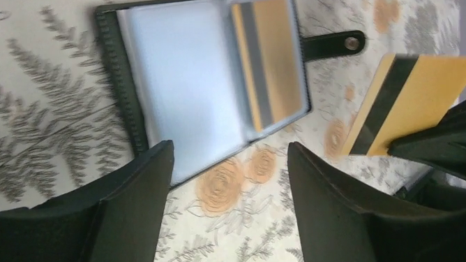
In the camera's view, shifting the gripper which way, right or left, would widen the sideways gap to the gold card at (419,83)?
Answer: Left.
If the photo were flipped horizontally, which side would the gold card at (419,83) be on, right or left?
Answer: Left.
